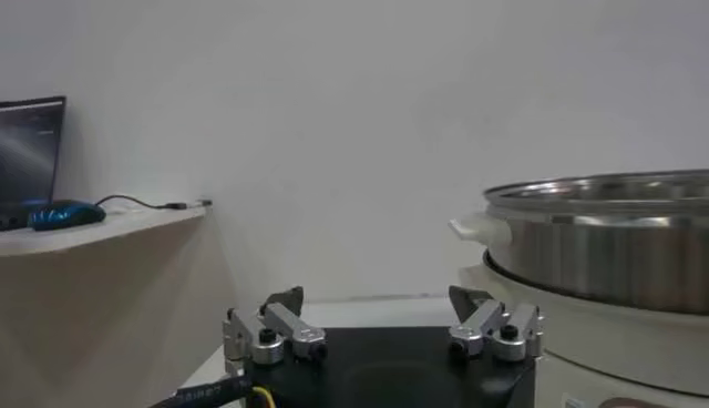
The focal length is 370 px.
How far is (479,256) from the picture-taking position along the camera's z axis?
69.4 cm

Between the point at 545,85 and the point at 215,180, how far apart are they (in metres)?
0.66

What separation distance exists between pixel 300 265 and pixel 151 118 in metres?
0.43

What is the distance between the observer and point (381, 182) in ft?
2.31

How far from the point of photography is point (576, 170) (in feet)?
2.17

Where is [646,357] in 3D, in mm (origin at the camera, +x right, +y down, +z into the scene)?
(195, 101, 244)

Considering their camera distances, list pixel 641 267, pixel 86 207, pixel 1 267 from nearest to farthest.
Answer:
pixel 641 267 < pixel 86 207 < pixel 1 267

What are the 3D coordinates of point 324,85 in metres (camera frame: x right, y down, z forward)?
(-0.065, -0.234, 0.701)

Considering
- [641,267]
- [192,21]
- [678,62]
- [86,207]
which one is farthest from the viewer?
[192,21]

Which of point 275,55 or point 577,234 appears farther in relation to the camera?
point 275,55

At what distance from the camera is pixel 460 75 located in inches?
26.40

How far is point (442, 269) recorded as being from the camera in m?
0.70

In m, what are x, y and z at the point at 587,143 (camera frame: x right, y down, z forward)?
(0.418, -0.116, 0.656)

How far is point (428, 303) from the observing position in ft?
2.20

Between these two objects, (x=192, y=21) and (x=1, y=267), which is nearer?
(x=192, y=21)

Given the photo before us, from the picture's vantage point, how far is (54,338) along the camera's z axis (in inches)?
31.67

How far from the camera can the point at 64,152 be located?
2.539 feet

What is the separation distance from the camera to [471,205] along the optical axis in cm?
69.0

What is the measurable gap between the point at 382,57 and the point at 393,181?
0.23 meters

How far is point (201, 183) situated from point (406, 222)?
1.391 ft

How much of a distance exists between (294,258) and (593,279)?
0.57 meters

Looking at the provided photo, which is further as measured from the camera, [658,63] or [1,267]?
[1,267]

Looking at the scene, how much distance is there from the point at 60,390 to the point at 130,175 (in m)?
0.52
